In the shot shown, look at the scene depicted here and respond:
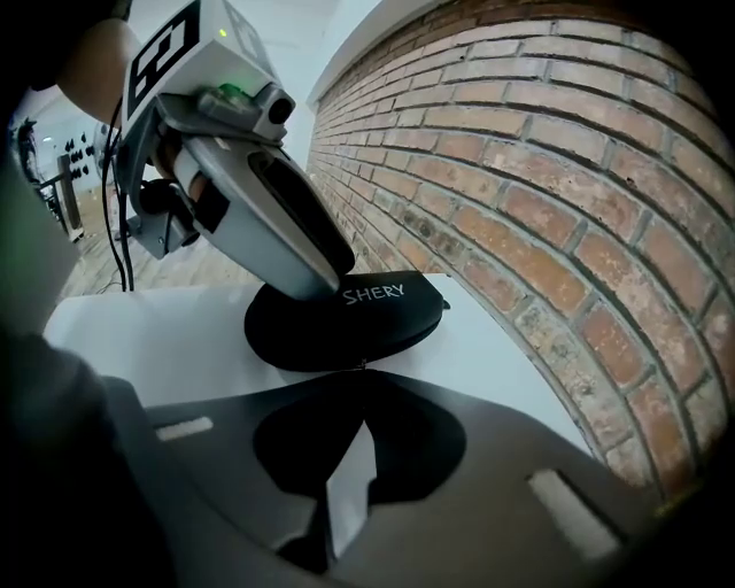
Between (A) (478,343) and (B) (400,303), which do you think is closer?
(B) (400,303)

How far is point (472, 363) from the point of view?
159 mm

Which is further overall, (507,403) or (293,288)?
(507,403)

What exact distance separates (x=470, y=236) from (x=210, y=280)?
1.64 metres

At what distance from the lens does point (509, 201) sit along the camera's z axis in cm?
19.2

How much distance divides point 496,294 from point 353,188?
2.081ft

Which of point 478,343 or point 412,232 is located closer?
point 478,343

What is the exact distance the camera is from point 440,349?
0.17 m

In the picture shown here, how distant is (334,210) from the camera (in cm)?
85.0

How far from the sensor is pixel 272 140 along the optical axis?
0.09m

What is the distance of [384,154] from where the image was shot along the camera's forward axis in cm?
44.1

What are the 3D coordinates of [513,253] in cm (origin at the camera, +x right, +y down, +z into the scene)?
(20.5, -4.9, 19.8)

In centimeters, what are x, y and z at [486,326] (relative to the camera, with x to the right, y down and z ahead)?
(16.6, 5.3, 21.1)

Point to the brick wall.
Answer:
(551, 207)

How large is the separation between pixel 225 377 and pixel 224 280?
4.822ft

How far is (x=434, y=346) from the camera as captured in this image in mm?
167

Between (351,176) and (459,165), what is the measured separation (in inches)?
20.29

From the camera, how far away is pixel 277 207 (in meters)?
0.07
